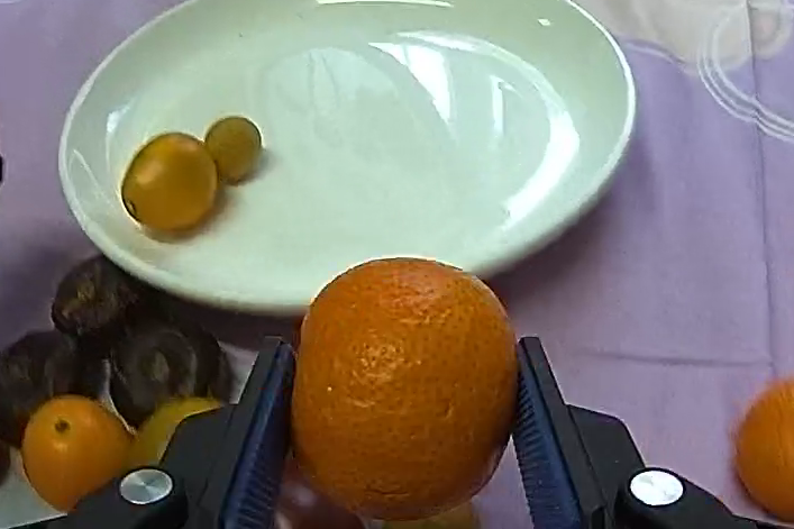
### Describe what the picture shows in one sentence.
A two-fingered gripper holds an orange citrus fruit in front of a pale oval dish with two small yellowish round items in it, with more fruit and some dark brown round items nearby on a purple cloth.

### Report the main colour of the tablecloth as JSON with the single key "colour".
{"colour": "purple"}

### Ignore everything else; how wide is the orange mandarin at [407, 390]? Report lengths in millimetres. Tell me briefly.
For the orange mandarin at [407, 390], the width is 33 millimetres.

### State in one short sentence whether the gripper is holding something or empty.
The gripper is holding an orange citrus fruit between its two fingers.

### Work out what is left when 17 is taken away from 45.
28

